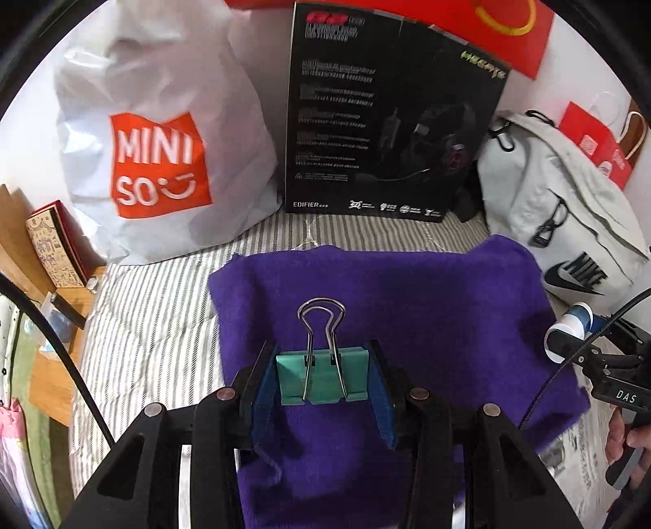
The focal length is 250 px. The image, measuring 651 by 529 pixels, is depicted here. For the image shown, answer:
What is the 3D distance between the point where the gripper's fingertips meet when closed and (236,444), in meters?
0.075

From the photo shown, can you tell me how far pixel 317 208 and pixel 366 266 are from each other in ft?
0.359

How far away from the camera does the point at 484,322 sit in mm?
218

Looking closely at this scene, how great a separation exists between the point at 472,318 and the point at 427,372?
8.1cm

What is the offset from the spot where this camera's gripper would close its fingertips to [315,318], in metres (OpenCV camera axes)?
(-0.005, -0.006, 0.071)

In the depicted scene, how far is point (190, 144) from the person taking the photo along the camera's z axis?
0.119m

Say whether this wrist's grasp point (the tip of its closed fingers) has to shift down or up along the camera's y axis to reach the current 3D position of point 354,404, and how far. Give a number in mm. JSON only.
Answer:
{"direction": "down", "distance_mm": 56}

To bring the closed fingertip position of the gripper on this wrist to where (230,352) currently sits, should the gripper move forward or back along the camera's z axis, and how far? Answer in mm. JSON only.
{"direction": "forward", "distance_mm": 25}

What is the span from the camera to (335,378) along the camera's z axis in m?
0.103

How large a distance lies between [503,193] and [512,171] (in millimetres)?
34

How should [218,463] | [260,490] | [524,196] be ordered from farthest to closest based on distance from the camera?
[524,196], [260,490], [218,463]

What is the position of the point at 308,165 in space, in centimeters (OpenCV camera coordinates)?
(-1.3, -11.8, 23.2)

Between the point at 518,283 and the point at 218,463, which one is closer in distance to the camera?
the point at 218,463

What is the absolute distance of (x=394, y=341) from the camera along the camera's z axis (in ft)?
0.662

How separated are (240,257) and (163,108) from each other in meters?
0.137

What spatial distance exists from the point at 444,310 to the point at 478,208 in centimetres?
20.6

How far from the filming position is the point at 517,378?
18.4 cm

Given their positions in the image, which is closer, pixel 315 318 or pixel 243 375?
pixel 243 375

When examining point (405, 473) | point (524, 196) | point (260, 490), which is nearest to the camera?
point (260, 490)

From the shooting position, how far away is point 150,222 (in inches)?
6.53

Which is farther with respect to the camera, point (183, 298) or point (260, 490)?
point (183, 298)

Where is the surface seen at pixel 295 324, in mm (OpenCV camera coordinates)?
(-22, 34, 200)

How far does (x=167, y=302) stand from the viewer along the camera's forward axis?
0.683ft

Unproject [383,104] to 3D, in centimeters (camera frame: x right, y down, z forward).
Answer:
(5.5, -15.9, 17.6)

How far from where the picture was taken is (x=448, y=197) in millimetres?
270

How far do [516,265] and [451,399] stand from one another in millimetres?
180

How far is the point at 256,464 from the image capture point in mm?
117
